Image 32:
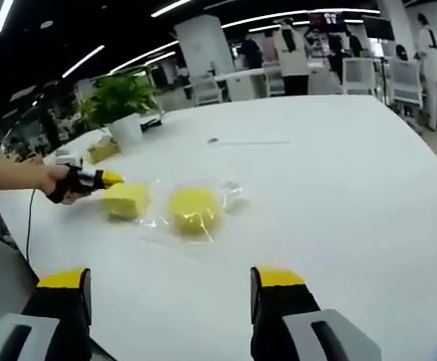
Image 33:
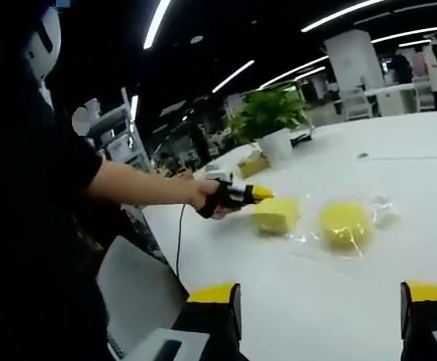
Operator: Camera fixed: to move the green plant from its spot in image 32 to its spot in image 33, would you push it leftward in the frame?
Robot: no
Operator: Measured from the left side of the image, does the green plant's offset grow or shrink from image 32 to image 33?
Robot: grow
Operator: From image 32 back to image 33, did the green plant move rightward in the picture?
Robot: yes
